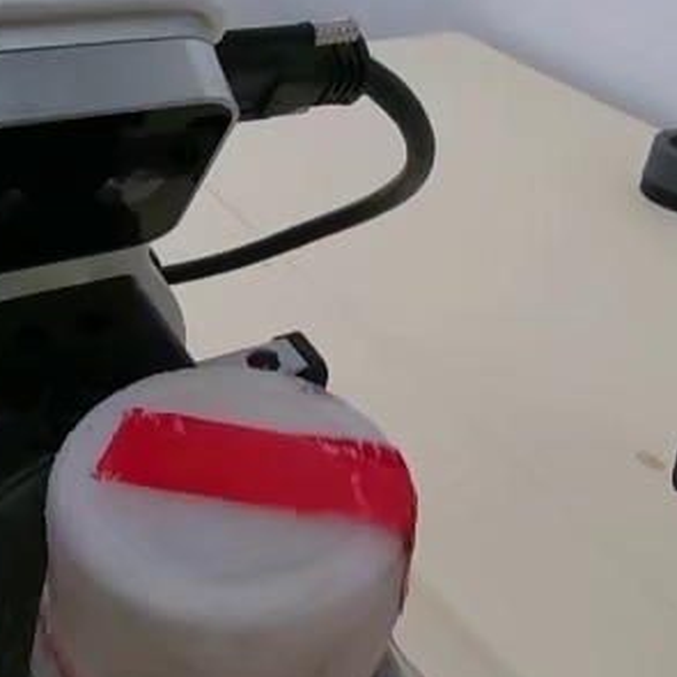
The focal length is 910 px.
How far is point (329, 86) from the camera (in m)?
0.15
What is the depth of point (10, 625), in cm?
8.1
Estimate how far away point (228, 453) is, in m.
0.10
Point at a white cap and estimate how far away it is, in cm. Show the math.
Position in the image: (216, 623)
Opposite edges: (51, 558), (407, 558)
Size in the image = 407 − 51 = 356 px
True size ≈ 3.8 cm
Distance from the camera = focal length × true size / size in the image = 910 × 3.8 / 356 = 9.7 cm
